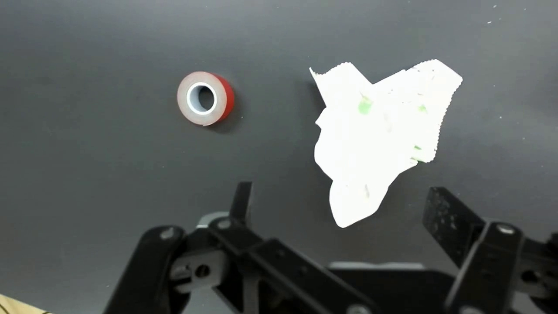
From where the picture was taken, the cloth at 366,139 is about 281 mm away.
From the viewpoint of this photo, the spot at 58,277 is 433 mm away.
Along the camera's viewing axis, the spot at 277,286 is 83 mm out.
